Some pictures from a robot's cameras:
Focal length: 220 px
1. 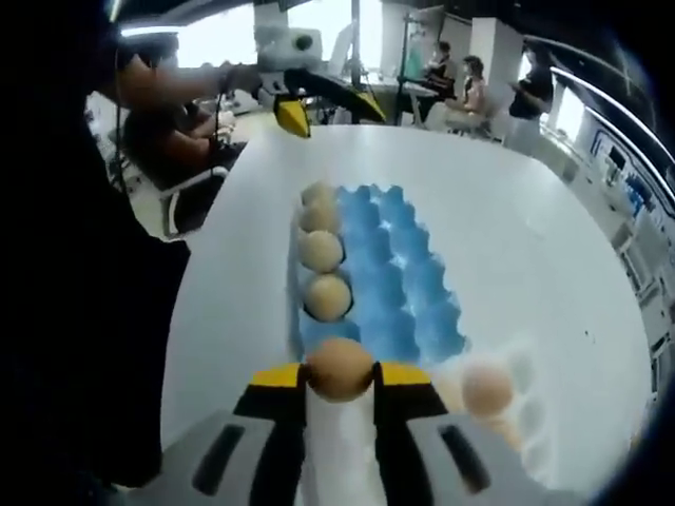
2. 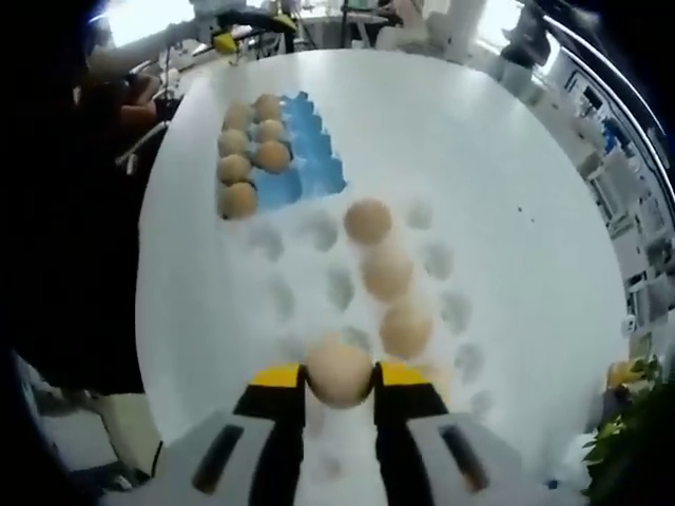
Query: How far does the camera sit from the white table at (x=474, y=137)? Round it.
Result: From where the picture was taken, the white table at (x=474, y=137) is about 32 cm away.
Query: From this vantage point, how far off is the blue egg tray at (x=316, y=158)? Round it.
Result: The camera is separated from the blue egg tray at (x=316, y=158) by 23 cm.
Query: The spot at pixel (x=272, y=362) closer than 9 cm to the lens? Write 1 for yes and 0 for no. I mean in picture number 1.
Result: 0
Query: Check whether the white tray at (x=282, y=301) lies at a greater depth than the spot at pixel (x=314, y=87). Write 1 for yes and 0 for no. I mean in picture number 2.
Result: 0
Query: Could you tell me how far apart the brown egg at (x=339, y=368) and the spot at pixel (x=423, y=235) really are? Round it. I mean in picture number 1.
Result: The Euclidean distance from the brown egg at (x=339, y=368) to the spot at pixel (x=423, y=235) measures 18 cm.
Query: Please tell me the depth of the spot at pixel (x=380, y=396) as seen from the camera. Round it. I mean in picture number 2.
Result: In camera coordinates, the spot at pixel (x=380, y=396) has a depth of 8 cm.
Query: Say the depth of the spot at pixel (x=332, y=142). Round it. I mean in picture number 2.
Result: The camera is separated from the spot at pixel (x=332, y=142) by 24 cm.
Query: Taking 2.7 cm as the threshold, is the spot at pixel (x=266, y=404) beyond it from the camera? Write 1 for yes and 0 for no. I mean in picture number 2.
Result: 1
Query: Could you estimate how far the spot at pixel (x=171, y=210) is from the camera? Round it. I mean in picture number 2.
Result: The distance between the lens and the spot at pixel (x=171, y=210) is 23 cm.
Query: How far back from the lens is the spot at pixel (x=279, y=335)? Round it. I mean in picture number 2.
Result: The spot at pixel (x=279, y=335) appears at a camera distance of 17 cm.
